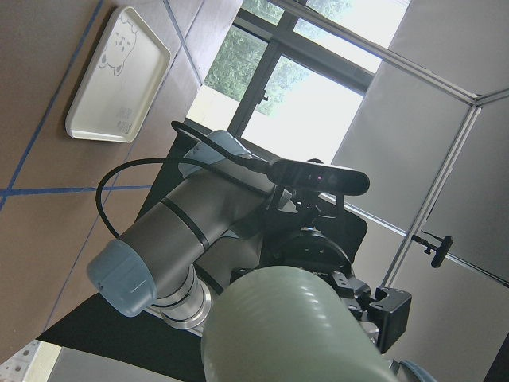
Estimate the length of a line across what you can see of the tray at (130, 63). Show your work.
Real size ≈ 22.1 cm
Edges: (95, 139), (147, 25)
Size in pixels = √((147 − 95)² + (139 − 25)²) = 125 px
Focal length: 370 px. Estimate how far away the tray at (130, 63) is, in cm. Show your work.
Distance = focal length × real size ÷ size in pixels = 370 × 22.1 ÷ 125 = 65.4 cm
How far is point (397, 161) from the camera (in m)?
2.437
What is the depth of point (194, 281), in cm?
48.0
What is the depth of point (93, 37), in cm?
52.5
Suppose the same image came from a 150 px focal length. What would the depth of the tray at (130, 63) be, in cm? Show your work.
Distance = focal length × real size ÷ size in pixels = 150 × 22.1 ÷ 125 = 26.5 cm
